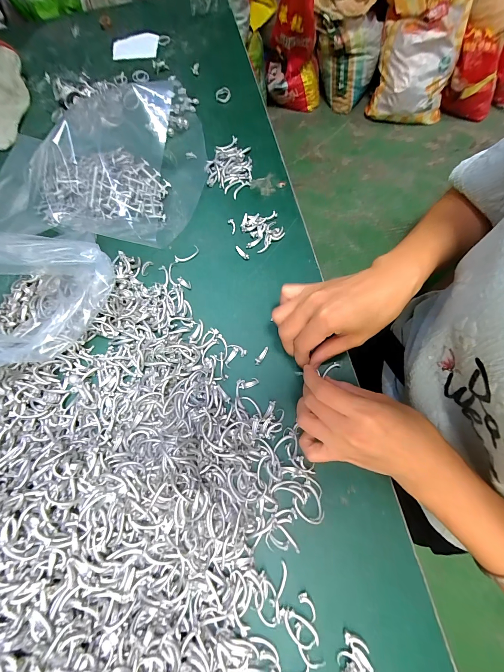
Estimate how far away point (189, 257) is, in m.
0.335
